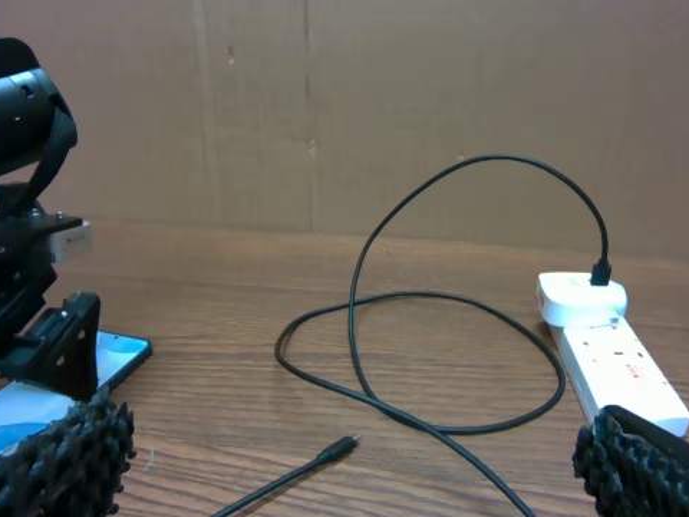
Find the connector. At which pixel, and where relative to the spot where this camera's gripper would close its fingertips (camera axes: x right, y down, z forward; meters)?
[342,445], offset (-0.006, 0.089, 0.213)

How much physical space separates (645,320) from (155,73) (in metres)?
0.636

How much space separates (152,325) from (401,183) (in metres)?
0.335

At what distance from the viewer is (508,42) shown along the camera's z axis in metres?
0.509

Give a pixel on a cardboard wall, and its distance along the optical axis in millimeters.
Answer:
[488,99], 537 millimeters

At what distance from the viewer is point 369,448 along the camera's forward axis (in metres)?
0.313

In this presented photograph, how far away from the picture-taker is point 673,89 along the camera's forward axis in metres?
0.492

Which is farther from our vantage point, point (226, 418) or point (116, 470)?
point (226, 418)

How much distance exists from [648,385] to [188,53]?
60.1 centimetres

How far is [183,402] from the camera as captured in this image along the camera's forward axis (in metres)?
0.358

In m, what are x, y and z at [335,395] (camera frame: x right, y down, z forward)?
(-0.007, 0.106, 0.360)

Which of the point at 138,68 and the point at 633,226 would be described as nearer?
the point at 633,226

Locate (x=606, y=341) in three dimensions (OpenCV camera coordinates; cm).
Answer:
(21.4, 6.7, 36.9)

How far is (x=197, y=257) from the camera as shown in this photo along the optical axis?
585 mm

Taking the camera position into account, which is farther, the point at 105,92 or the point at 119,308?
the point at 105,92

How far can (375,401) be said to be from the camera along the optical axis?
0.333m

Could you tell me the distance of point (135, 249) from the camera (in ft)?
2.003

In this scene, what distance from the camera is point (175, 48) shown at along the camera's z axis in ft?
1.935

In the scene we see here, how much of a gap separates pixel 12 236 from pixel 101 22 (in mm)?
419
